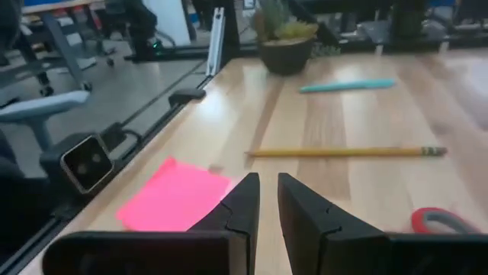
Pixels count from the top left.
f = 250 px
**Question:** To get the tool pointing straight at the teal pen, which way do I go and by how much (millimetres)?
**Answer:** 187 millimeters to the right, then 4 millimeters up

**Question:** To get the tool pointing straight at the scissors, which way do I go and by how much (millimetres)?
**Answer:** 115 millimeters to the right, then 50 millimeters down

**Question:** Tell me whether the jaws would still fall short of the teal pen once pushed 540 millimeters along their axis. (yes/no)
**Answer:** no

